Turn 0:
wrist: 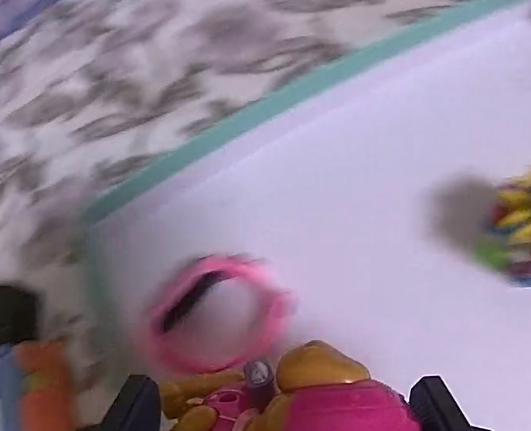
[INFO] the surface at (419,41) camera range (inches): 9
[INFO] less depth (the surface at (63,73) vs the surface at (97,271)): surface at (97,271)
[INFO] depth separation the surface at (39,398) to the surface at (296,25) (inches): 3
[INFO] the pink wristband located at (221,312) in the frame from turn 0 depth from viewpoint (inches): 9
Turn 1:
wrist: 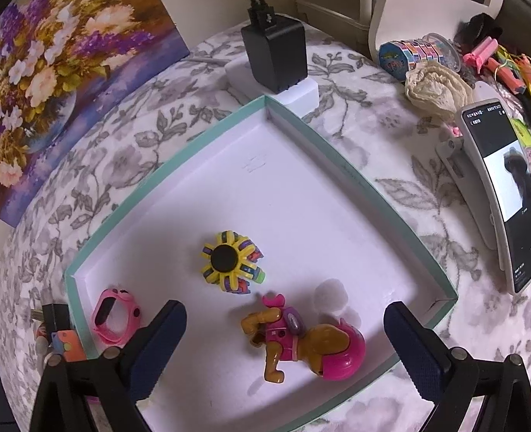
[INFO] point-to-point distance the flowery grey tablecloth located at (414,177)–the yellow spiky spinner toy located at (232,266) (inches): 7
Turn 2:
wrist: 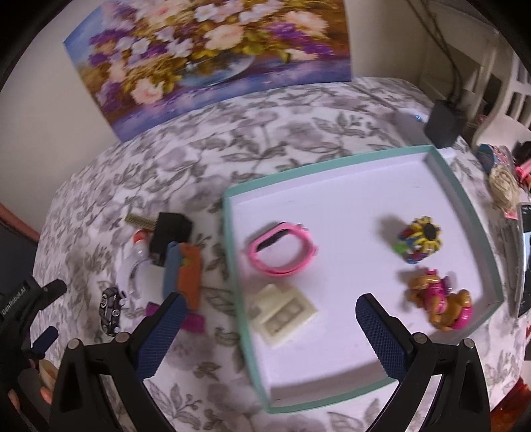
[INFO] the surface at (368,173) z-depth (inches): 9
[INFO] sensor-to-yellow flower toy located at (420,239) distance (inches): 6
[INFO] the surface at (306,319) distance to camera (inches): 6
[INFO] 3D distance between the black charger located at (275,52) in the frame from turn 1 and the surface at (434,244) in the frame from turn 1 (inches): 8
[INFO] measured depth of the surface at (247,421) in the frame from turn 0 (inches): 4
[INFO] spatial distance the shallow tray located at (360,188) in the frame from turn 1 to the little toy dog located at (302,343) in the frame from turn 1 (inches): 5
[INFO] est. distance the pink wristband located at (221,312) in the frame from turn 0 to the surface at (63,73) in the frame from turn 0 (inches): 10
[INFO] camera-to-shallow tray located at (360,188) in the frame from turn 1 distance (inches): 6
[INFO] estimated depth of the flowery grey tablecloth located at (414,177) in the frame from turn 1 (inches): 7
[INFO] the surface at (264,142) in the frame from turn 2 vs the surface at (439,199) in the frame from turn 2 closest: surface at (439,199) in the frame from turn 2
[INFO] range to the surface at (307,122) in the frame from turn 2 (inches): 11
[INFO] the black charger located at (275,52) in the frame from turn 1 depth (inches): 6
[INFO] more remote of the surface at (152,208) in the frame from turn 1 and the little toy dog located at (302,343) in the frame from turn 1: surface at (152,208) in the frame from turn 1
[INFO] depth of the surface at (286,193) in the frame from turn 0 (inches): 9
